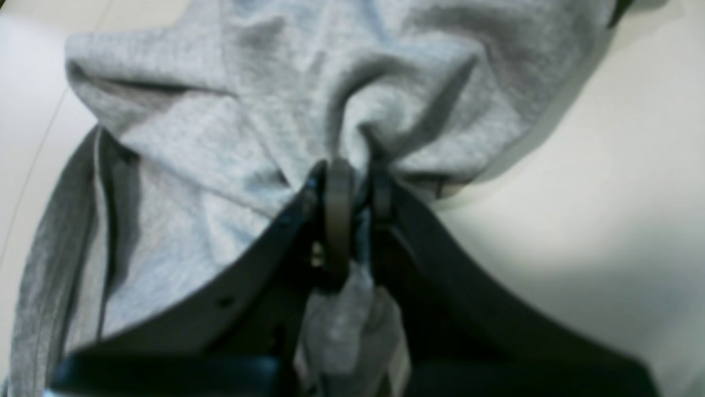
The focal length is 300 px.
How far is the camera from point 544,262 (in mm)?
118

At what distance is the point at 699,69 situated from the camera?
11.7 centimetres

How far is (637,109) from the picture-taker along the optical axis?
120 millimetres

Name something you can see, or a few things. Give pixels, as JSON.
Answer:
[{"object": "cloth", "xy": [308, 110]}]

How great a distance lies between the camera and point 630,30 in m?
0.126

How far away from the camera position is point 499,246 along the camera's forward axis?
0.403ft

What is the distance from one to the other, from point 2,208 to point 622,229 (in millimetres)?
342

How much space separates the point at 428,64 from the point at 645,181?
9.6 centimetres

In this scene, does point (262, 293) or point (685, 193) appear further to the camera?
point (685, 193)

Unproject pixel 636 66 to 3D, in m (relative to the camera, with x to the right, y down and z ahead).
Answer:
(0.117, -0.054, 0.123)

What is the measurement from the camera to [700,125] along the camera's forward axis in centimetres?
11.4

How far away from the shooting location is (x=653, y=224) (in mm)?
112

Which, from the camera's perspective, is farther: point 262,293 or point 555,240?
point 555,240

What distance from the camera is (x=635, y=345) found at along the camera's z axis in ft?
0.350

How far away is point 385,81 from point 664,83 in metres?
0.114

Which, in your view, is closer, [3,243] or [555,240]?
[555,240]

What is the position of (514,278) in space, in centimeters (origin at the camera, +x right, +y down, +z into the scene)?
(6.4, 3.2, 11.9)
